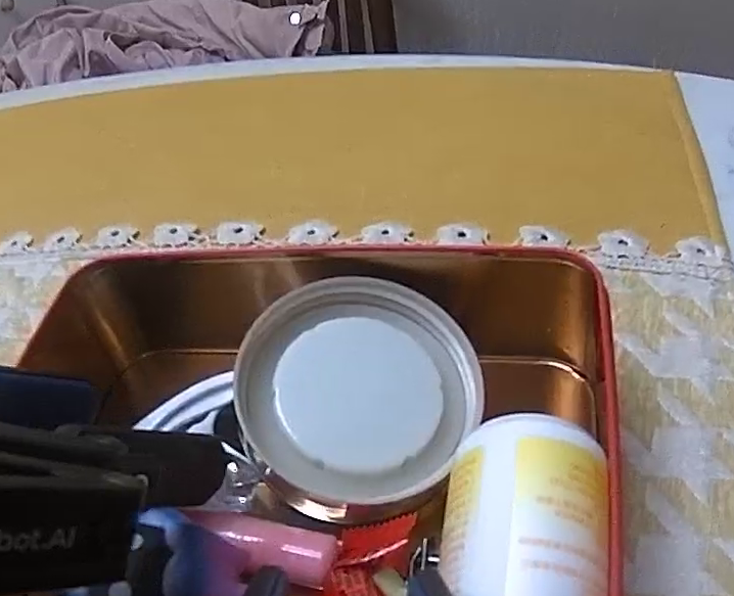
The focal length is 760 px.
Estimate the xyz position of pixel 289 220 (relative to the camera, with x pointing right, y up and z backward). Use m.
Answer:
(-0.037, 0.038, -0.363)

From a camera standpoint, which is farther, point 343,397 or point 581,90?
point 581,90

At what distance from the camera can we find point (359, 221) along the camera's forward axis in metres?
0.35

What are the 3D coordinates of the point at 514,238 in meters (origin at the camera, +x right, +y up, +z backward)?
(0.065, 0.027, -0.330)

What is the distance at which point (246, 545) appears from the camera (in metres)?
0.20

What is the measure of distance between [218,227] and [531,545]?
0.801 feet

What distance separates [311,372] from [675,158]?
0.779 ft

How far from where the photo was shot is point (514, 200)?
35.1cm

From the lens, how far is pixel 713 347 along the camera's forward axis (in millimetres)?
271

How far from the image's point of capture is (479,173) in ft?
1.22

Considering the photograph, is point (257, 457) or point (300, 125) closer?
point (257, 457)

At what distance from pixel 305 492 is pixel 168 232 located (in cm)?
19.9

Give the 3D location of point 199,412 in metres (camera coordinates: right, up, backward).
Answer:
(-0.055, -0.037, -0.245)

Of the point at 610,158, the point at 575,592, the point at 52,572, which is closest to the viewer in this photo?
the point at 52,572

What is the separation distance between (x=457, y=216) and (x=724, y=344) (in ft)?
0.44

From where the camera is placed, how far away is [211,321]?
27.5 centimetres

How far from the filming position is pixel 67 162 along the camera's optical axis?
45.2cm

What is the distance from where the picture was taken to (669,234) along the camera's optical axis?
321 millimetres

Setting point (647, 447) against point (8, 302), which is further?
point (8, 302)

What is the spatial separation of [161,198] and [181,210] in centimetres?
2.0

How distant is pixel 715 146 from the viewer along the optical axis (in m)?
0.37

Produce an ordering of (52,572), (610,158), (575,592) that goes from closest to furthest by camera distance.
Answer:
(52,572) → (575,592) → (610,158)

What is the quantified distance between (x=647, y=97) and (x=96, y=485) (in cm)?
38.3
